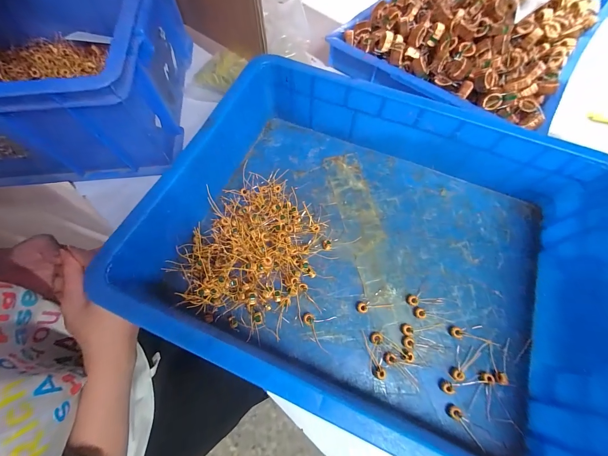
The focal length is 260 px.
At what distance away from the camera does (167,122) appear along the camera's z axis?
0.347 m

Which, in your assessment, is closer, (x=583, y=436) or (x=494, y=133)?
(x=583, y=436)

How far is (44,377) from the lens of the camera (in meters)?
0.217

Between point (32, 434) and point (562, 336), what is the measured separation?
17.94 inches

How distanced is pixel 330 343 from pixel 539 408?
0.200 m

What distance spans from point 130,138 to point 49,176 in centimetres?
14.8

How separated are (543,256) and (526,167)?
105 mm

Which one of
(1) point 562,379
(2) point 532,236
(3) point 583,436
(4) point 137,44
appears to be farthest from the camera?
(2) point 532,236

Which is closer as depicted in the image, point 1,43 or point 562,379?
point 562,379

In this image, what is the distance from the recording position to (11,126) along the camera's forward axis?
0.267 m

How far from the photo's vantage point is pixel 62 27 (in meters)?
0.398

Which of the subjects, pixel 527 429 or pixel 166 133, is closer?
pixel 527 429

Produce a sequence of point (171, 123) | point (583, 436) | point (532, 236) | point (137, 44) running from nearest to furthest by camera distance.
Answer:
1. point (583, 436)
2. point (137, 44)
3. point (532, 236)
4. point (171, 123)

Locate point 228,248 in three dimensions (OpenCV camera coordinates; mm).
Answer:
(-86, 23, 292)

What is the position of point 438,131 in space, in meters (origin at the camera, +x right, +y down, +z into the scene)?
(0.162, -0.115, 0.307)

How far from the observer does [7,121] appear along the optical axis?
0.259 metres

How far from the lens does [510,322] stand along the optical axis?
0.282 m

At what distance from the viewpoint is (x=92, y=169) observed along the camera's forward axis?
0.343m

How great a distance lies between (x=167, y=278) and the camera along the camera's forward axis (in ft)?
0.895

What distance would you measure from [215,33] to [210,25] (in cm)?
1.1

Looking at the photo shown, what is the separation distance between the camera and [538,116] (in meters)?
0.343

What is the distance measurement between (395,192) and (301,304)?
0.631ft

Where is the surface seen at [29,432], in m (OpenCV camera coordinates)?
(-0.201, 0.150, 0.188)
